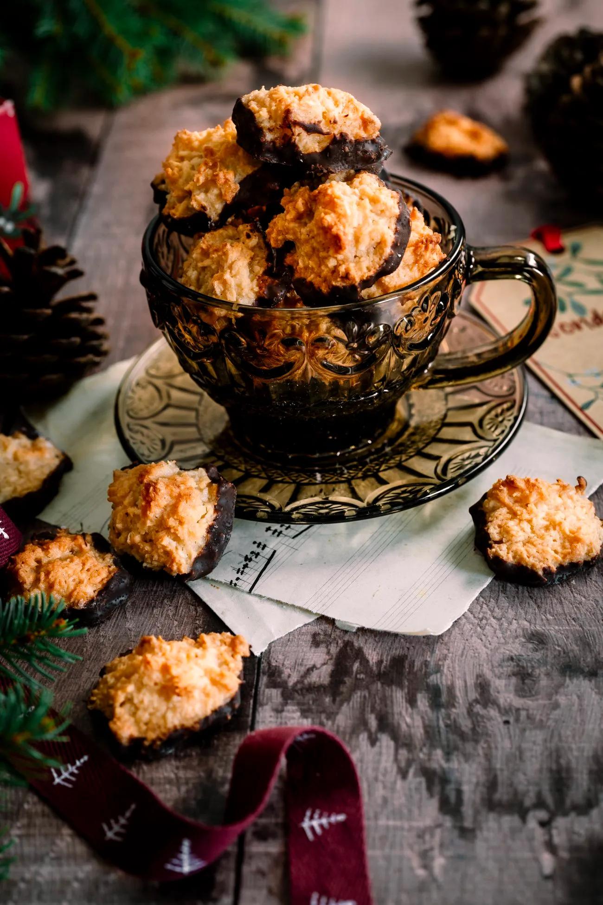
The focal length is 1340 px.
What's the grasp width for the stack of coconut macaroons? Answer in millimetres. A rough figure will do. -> 79
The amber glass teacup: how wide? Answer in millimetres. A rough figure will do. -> 80
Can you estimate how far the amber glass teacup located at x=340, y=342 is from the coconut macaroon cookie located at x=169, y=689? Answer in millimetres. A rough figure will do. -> 106
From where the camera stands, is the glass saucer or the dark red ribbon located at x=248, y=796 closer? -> dark red ribbon
